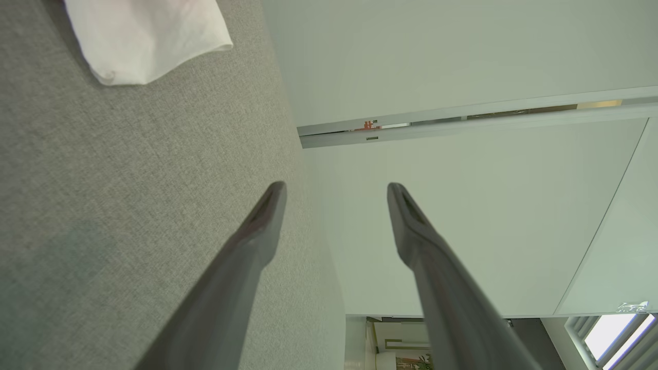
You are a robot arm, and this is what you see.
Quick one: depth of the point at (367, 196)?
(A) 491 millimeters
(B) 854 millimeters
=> B
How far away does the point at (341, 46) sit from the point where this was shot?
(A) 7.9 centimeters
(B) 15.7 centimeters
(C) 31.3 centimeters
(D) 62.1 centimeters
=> D
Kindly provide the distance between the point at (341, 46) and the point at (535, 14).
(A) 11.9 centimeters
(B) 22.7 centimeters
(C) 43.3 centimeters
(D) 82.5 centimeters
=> C
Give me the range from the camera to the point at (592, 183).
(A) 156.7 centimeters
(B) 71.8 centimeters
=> B
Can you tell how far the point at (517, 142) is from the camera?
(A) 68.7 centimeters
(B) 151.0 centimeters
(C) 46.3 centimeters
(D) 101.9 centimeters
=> A
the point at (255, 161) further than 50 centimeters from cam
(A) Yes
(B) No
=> B
